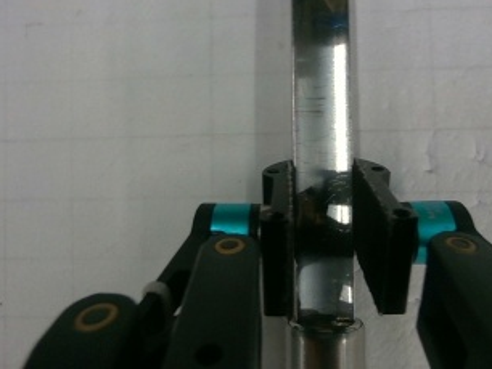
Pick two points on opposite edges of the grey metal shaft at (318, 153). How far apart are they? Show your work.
Actual span: about 1.5 cm
Edges: (294, 154), (350, 153)
Apparent span = sqrt((350 - 294)^2 + (154 - 153)^2) = 56 px
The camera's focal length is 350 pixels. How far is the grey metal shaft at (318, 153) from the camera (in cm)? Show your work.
Distance from the camera = focal length * actual span / apparent span = 350 * 1.5 / 56 = 9.4 cm
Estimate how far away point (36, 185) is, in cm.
11.8
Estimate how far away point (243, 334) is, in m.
0.043
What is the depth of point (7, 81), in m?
0.120
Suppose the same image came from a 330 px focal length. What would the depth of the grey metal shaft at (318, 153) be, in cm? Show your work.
Distance from the camera = focal length * actual span / apparent span = 330 * 1.5 / 56 = 8.8 cm
